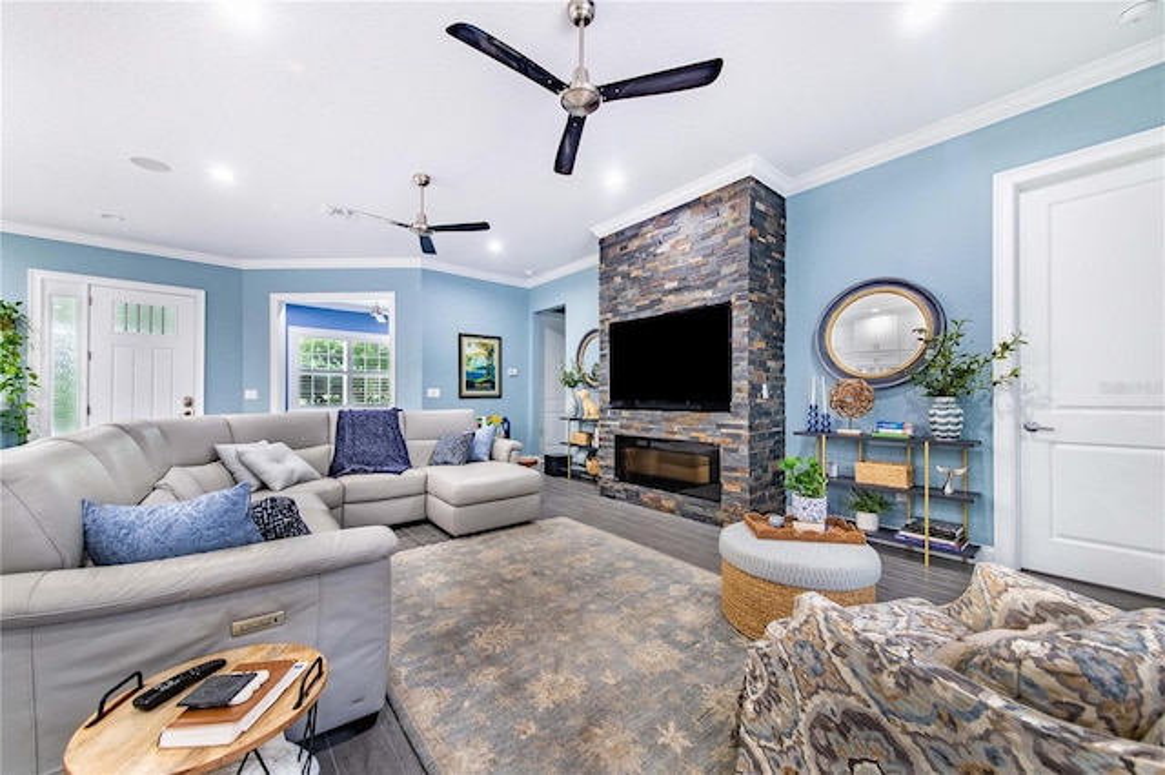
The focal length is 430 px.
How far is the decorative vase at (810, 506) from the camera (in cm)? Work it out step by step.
Opposite edges: (788, 506), (827, 511)
True size: about 19.0 cm
Apparent size = sqrt((827 - 788)^2 + (511 - 506)^2) = 39 px
Distance = focal length * true size / apparent size = 430 * 19.0 / 39 = 209.5 cm
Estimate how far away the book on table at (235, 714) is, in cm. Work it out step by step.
Opposite edges: (158, 745), (309, 661)
True size: about 35.1 cm
Apparent size = sqrt((309 - 158)^2 + (745 - 661)^2) = 173 px
Distance = focal length * true size / apparent size = 430 * 35.1 / 173 = 87.2 cm
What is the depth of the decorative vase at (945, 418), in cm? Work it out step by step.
Opposite edges: (945, 396), (945, 440)
True size: about 28.5 cm
Apparent size = 440 - 396 = 44 px
Distance = focal length * true size / apparent size = 430 * 28.5 / 44 = 278.5 cm
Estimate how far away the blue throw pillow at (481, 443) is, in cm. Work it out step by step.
Opposite edges: (487, 425), (478, 462)
True size: about 37.2 cm
Apparent size = sqrt((487 - 478)^2 + (462 - 425)^2) = 38 px
Distance = focal length * true size / apparent size = 430 * 37.2 / 38 = 420.9 cm
